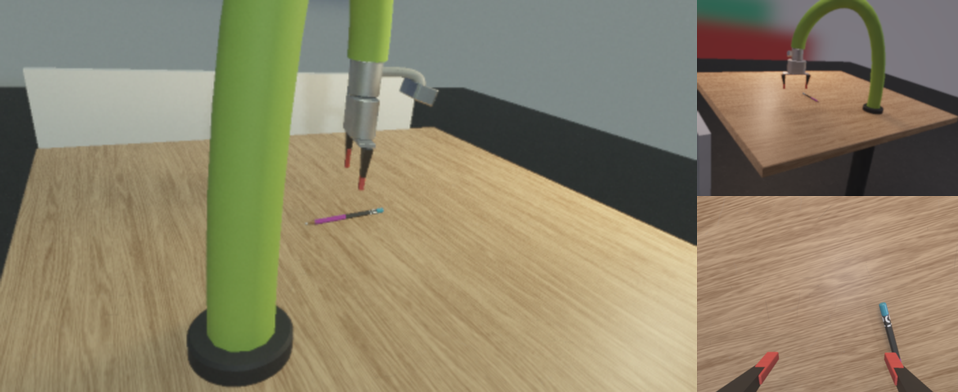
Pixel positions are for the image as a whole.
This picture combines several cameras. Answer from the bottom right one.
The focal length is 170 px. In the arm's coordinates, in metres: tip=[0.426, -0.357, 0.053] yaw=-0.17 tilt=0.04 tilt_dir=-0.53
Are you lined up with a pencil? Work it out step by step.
Pencil: at (888, 328)
Going straight down, the gripper lands at: (832, 337)
Offset right in the image ~ 0.057 m
Offset up in the image ~ 0.013 m
Image right, in the arm's axes = (cos(yaw), sin(yaw)) = (cos(-0.17), sin(-0.17)) = (0.986, -0.169)
Image up, in the arm's axes = (-sin(yaw), cos(yaw)) = (0.169, 0.986)
Move = offset right * image right + offset up * image up = 0.057 * (0.986, -0.169) + 0.013 * (0.169, 0.986) = (0.058, 0.003) m
New position = tip + move = (0.426, -0.357) + (0.058, 0.003) = (0.484, -0.354) m
Distance to move = sqrt(0.058**2 + 0.003**2) = 0.058 m
Lined up (within 0.02 m)? 0.058 >= 0.02, so no
